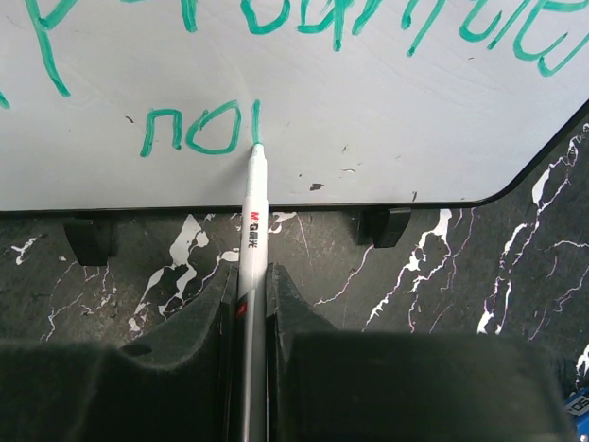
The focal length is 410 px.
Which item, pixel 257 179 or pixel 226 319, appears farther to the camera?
pixel 257 179

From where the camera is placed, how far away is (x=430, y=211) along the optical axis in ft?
0.870

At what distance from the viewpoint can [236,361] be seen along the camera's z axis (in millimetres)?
111

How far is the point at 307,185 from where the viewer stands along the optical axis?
0.662 feet

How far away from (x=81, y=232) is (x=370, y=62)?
0.467 feet

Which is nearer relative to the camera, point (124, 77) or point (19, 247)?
point (124, 77)

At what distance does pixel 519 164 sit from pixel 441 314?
0.105m

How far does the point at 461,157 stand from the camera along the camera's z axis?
0.662 ft

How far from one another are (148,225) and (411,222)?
15.9cm

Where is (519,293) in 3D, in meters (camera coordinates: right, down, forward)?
(0.151, 0.049, 0.281)

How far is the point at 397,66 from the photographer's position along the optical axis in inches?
5.98

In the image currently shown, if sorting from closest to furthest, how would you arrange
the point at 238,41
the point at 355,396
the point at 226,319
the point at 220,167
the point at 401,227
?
1. the point at 355,396
2. the point at 226,319
3. the point at 238,41
4. the point at 220,167
5. the point at 401,227

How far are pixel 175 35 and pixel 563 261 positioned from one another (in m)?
0.290

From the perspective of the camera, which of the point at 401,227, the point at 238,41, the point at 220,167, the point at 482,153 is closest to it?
the point at 238,41

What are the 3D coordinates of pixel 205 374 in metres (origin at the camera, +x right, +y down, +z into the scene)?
(-0.016, 0.027, 0.071)

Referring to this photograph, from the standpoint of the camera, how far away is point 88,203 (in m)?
0.185

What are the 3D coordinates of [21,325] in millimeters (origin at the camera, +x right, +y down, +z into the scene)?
(-142, 54, 203)

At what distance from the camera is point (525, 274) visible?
283mm

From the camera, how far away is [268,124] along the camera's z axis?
0.165m

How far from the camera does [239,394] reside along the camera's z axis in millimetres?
105

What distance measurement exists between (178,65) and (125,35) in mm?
19

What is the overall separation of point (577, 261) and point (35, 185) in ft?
1.100

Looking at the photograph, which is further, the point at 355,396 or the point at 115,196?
the point at 115,196
